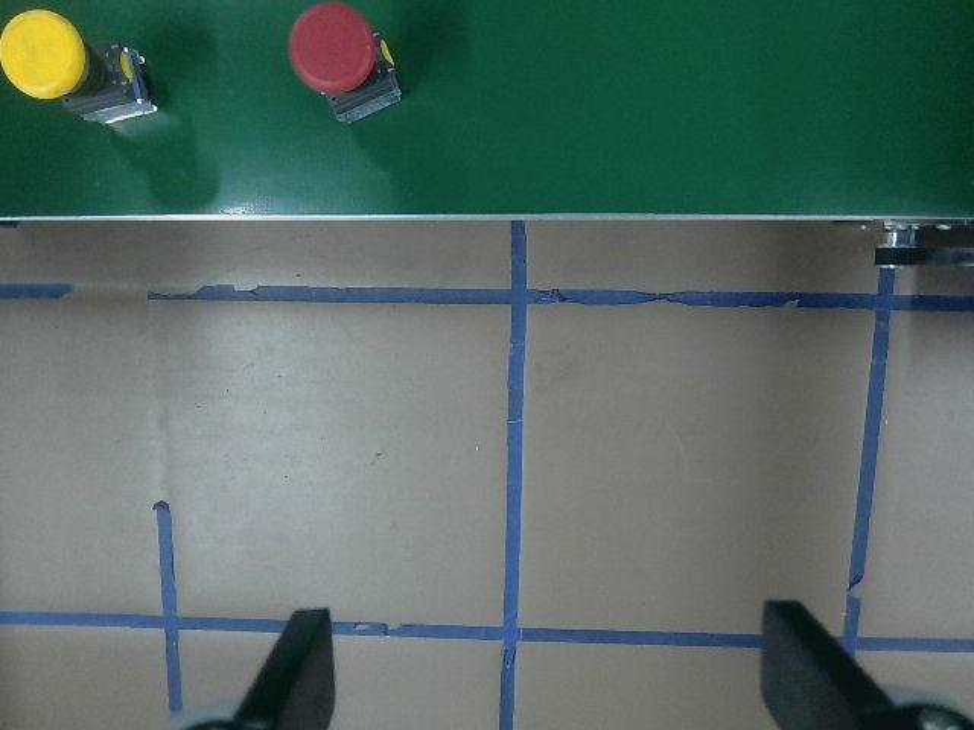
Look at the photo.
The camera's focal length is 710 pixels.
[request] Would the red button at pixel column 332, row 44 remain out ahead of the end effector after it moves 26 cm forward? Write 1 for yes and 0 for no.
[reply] 0
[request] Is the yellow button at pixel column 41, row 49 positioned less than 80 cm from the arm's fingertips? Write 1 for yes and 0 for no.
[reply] 1
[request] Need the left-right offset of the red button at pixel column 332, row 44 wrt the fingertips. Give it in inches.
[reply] 3.4 in left, roughly.
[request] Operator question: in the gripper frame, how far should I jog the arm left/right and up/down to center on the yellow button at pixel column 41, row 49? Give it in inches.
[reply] The gripper should go 8.7 in left and 7.3 in up.
